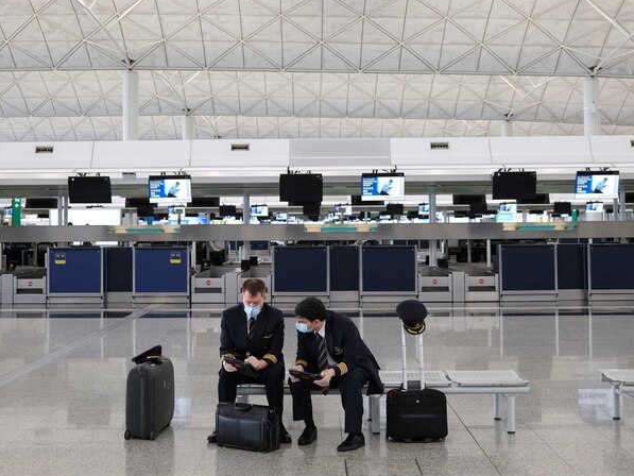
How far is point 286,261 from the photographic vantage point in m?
16.9

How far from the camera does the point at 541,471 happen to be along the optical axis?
15.6 ft

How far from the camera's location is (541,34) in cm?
3042

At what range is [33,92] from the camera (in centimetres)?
4086

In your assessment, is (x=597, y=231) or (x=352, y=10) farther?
(x=352, y=10)

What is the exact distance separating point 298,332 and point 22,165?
12.8 m

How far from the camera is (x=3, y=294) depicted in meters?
17.2

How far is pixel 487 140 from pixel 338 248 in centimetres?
469

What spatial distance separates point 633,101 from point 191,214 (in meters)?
28.8

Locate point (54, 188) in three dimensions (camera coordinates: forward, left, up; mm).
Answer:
(18397, 7558, 1422)

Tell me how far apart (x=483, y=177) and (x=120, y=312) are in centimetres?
985

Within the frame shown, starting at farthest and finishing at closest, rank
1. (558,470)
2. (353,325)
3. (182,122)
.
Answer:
1. (182,122)
2. (353,325)
3. (558,470)

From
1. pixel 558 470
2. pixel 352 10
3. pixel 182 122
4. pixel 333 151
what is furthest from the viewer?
pixel 182 122

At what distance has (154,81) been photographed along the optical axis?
39.4m

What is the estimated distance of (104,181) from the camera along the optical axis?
1618cm

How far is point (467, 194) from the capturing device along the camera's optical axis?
72.5 ft

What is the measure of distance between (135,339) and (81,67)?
24884 mm

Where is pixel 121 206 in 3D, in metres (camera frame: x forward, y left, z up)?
(34.35, 10.49, 1.68)

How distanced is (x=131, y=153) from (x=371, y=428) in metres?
12.2

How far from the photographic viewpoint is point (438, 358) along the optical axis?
910 centimetres

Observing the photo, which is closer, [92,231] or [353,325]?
[353,325]

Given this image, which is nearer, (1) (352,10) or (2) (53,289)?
(2) (53,289)

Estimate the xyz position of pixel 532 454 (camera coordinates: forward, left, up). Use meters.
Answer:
(5.14, -1.70, -1.70)
